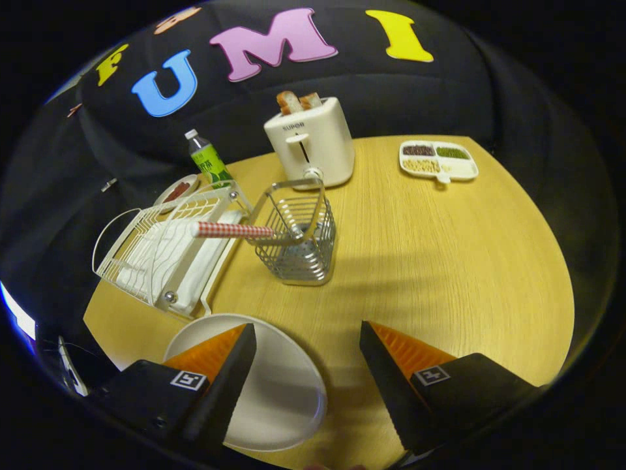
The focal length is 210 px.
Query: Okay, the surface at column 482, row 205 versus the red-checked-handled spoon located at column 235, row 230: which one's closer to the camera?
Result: the red-checked-handled spoon located at column 235, row 230
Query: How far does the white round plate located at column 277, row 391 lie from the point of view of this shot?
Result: roughly 15.7 centimeters
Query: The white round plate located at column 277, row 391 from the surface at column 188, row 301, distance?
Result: roughly 20.7 centimeters
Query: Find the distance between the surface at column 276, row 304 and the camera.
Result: roughly 24.4 centimeters
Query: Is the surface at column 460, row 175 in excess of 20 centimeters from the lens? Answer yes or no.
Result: yes
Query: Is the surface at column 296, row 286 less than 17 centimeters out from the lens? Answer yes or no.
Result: no
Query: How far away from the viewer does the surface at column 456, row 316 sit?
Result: roughly 16.6 centimeters
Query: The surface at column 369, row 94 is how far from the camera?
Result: roughly 49.0 centimeters
